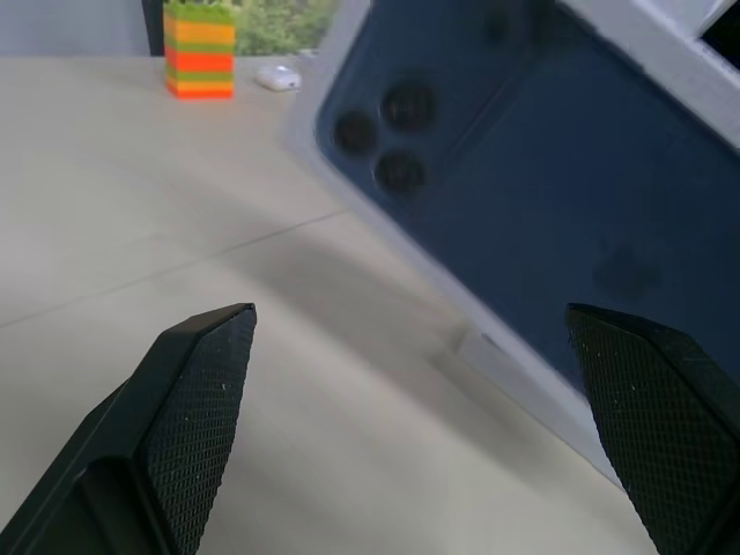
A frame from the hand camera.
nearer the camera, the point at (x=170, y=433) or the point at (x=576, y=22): point at (x=170, y=433)
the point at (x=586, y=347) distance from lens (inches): 4
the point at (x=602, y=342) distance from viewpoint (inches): 3
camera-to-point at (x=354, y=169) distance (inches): 7
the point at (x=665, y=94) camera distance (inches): 5
